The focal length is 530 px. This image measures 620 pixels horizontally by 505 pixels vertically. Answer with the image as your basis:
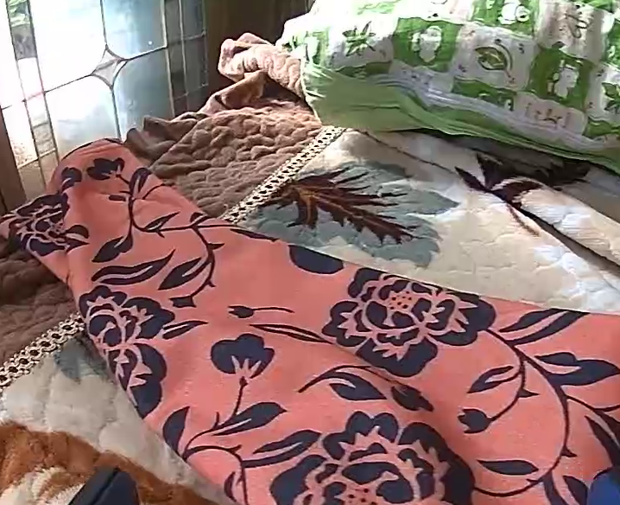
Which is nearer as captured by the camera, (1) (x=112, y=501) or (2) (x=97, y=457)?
(1) (x=112, y=501)

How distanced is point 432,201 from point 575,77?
0.14 meters

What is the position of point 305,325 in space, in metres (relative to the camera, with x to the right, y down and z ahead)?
(-0.002, 0.032, 0.234)

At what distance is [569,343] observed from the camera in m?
0.19

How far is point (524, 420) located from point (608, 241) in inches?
7.66

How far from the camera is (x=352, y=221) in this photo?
34.8cm

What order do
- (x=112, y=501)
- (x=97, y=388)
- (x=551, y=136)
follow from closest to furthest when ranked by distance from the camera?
(x=112, y=501), (x=97, y=388), (x=551, y=136)

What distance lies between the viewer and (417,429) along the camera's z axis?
0.16 m

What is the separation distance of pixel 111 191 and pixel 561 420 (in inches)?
11.45

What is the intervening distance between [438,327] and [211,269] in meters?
0.12

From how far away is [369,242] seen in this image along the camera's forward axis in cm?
32.9

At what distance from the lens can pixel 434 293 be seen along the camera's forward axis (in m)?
0.24

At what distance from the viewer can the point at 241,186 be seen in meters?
0.37

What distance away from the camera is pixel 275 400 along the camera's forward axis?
186 mm

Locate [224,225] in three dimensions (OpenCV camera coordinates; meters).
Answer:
(-0.047, -0.016, 0.293)

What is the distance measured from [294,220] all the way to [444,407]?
190mm

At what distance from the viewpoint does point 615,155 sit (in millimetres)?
343

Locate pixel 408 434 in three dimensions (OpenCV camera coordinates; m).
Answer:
(0.031, 0.057, 0.159)

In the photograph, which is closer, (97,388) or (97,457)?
(97,457)

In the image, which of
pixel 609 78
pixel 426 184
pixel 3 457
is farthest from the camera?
pixel 426 184

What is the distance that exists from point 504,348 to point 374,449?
7.7 centimetres

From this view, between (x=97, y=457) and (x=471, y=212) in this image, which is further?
(x=471, y=212)

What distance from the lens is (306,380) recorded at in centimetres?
19.3
